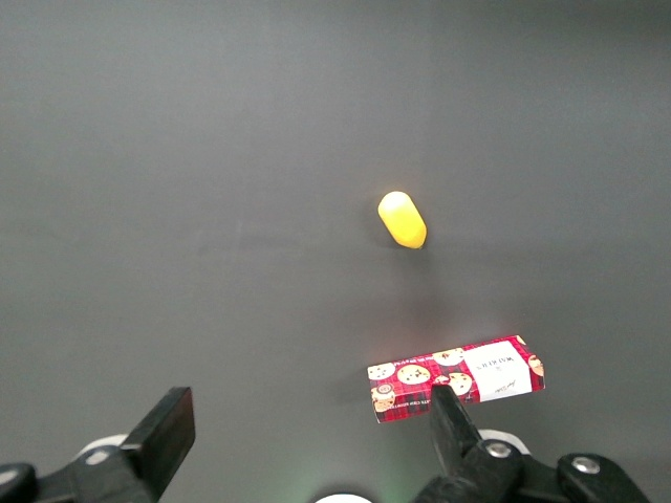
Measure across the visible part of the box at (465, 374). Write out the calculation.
Actual span ≈ 24.9 cm
Edges: (371, 394), (539, 360)
Span in pixels = √((539 - 371)² + (394 - 360)²) = 171 px
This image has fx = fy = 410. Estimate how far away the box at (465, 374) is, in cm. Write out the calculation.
Distance = focal length · actual span / span in pixels = 410 · 24.9 / 171 = 59.7 cm
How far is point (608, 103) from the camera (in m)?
0.55
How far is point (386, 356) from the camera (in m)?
0.63
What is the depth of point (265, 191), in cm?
57.4
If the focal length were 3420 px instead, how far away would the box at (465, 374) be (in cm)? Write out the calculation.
Distance = focal length · actual span / span in pixels = 3420 · 24.9 / 171 = 498.0 cm
